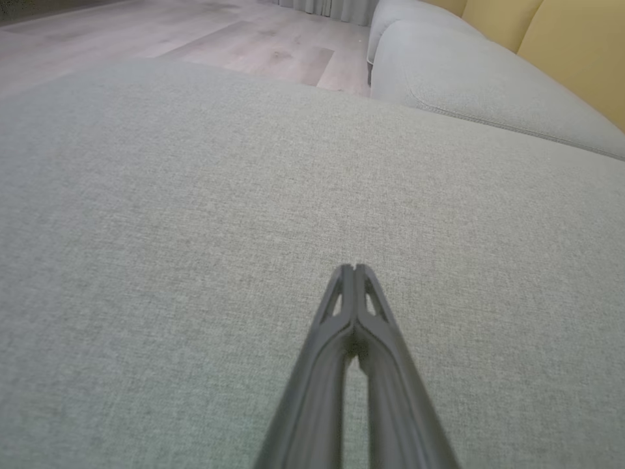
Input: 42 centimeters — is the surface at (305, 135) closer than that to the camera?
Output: Yes
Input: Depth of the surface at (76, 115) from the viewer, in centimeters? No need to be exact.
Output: 28 centimeters
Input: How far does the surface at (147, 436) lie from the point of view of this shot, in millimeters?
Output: 125 millimeters
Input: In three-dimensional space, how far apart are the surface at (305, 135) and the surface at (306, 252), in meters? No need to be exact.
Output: 0.14 meters
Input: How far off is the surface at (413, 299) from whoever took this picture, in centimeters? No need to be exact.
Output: 17 centimeters
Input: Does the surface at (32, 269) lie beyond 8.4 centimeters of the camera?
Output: Yes
